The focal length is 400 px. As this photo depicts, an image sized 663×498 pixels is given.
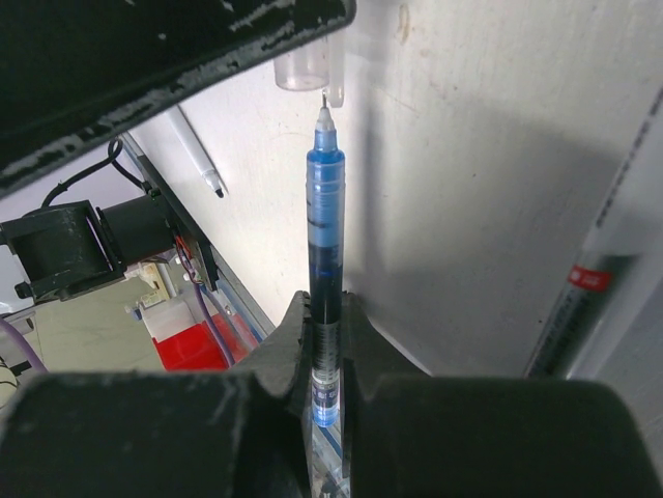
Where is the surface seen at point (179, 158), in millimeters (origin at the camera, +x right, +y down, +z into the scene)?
(-117, -71, 305)

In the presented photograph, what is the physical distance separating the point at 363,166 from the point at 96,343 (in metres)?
2.912

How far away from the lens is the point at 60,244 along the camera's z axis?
349 millimetres

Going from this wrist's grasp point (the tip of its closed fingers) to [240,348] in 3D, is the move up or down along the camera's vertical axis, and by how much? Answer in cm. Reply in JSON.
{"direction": "down", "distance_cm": 8.2}

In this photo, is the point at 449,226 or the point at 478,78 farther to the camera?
the point at 449,226

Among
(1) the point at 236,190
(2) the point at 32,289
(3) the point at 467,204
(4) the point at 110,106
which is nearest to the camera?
(4) the point at 110,106

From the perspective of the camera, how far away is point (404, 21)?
79 millimetres

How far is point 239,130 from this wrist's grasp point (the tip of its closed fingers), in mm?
86

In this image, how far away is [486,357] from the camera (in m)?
0.099

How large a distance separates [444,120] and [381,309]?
0.070 metres

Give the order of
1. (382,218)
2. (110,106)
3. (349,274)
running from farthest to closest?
(349,274) → (382,218) → (110,106)

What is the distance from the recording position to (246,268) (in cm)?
26.6

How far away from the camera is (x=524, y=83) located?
0.064 metres

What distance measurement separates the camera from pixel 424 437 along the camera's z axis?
0.031 meters

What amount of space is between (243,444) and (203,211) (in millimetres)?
295

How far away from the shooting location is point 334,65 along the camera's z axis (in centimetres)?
10.0

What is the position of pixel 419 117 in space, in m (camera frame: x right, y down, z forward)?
(0.018, -0.029, 0.086)

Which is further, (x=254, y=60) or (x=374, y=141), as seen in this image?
(x=374, y=141)

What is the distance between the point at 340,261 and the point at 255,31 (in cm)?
6.2

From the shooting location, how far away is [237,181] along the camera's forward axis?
0.683ft

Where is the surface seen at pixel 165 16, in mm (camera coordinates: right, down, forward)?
(-25, -36, 60)

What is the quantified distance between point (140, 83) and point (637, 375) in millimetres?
95

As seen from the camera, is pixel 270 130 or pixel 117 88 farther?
pixel 270 130

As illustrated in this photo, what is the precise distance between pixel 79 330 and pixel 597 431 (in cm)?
301.6

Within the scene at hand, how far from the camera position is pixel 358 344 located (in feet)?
0.304

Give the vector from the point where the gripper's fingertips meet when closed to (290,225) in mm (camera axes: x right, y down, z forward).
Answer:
(-17, -29, 22)

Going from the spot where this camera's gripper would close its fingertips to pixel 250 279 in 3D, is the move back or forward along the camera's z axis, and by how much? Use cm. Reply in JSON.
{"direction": "forward", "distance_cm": 11.8}
